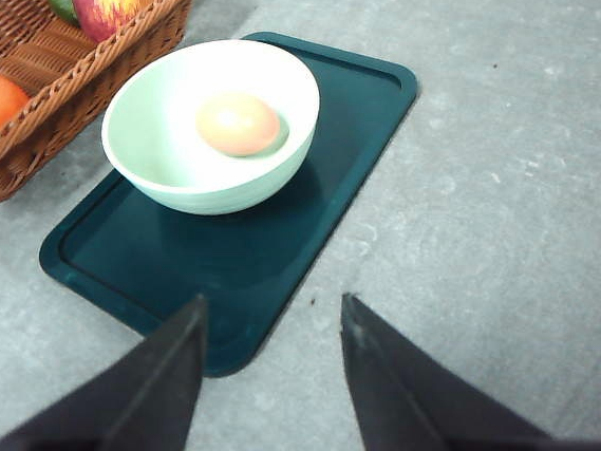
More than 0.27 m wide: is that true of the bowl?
nope
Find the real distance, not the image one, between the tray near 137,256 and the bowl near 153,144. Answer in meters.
The 3D distance between the tray near 137,256 and the bowl near 153,144 comes to 0.077 m.
